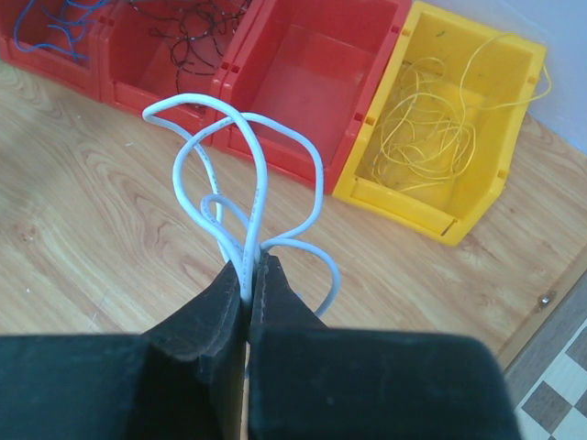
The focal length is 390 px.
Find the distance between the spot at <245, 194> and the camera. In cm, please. 39.2 centimeters
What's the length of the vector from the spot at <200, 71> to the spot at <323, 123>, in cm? 14.2 centimeters
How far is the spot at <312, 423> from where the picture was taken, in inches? 1.2 inches
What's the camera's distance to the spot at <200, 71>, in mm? 411 millimeters
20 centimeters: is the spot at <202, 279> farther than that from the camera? yes
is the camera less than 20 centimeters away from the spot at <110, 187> no
